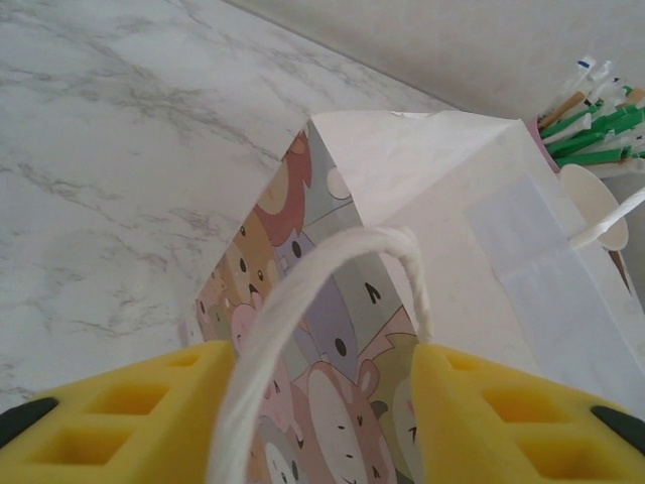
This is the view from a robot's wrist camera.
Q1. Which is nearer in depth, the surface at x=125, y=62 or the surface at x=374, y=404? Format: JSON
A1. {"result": "surface at x=374, y=404"}

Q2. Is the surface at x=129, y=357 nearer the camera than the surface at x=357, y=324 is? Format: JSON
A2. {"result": false}

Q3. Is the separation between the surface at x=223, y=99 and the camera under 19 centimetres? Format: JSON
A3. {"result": false}

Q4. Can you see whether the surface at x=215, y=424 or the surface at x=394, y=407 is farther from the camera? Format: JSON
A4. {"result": "surface at x=394, y=407"}

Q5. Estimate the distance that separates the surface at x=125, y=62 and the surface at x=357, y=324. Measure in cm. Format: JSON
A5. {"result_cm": 42.1}

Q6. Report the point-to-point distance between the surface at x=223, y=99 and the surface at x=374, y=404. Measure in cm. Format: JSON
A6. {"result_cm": 41.4}

